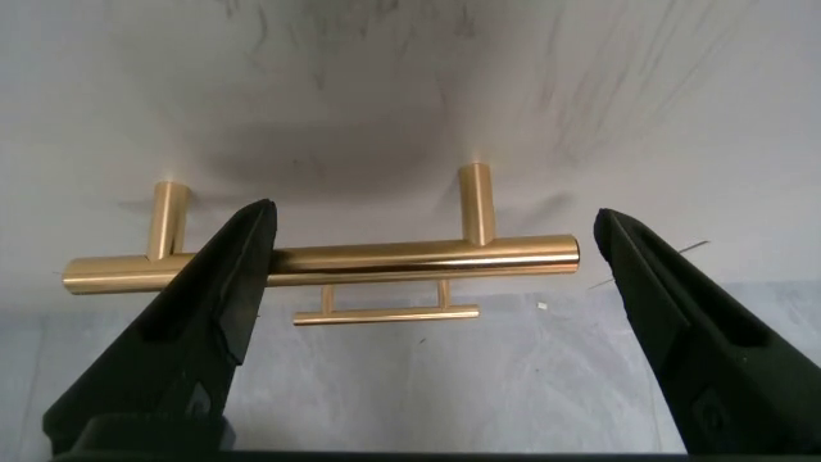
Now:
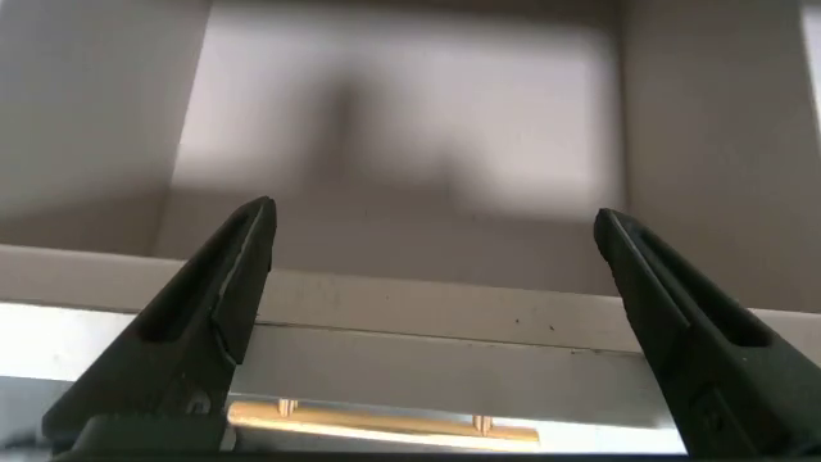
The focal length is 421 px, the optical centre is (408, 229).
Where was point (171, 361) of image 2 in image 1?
on the gripper
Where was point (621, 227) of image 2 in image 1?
on the gripper
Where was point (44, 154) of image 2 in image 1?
out of view
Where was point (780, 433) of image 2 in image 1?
on the gripper
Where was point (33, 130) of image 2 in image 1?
out of view
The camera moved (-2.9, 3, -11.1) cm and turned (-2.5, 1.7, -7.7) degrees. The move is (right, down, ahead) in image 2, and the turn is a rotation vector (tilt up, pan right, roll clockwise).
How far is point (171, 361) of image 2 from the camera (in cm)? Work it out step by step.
Same point in image 1: it moves with the camera, so can't triangulate
Estimated depth ≈ 7.0 cm
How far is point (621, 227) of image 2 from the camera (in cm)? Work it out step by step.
Same point in image 1: it moves with the camera, so can't triangulate
Estimated depth ≈ 11.1 cm
